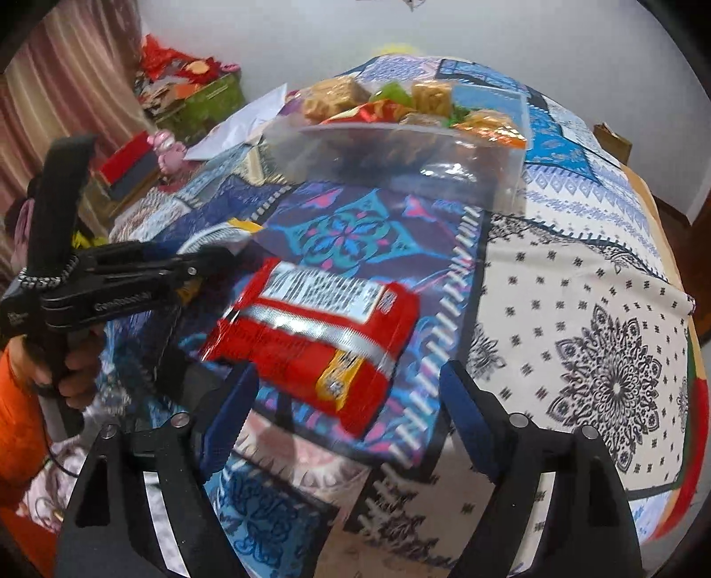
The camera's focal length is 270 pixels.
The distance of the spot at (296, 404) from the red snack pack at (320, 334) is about 4.2 centimetres.
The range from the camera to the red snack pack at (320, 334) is 13.0 centimetres.
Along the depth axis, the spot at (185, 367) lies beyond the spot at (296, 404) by 3.7 centimetres.
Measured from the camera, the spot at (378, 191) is 24.3 centimetres away.
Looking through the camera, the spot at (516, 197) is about 20.9 centimetres away.
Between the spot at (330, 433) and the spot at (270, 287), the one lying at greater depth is the spot at (270, 287).
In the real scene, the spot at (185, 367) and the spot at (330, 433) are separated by 12.2 centimetres, point to point.
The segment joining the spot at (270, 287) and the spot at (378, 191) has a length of 14.4 centimetres.
